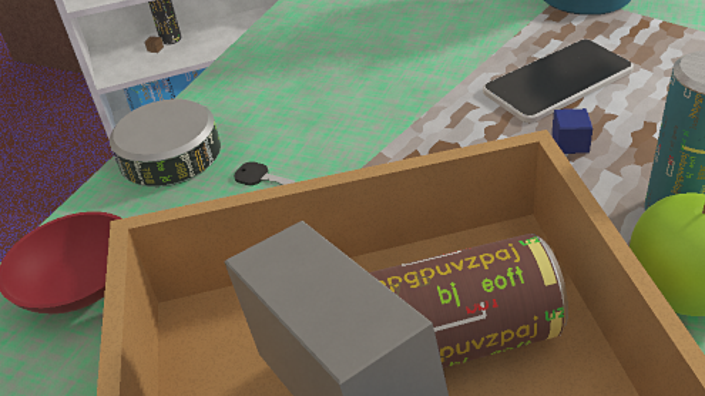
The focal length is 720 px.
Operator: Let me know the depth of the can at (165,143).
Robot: 607 mm.
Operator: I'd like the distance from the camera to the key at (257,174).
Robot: 616 mm.
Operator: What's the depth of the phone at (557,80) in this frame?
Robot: 667 mm.
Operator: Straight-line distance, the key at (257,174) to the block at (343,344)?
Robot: 315 mm.
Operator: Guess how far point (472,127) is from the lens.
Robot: 639 mm.
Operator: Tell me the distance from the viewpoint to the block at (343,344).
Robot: 322 mm.
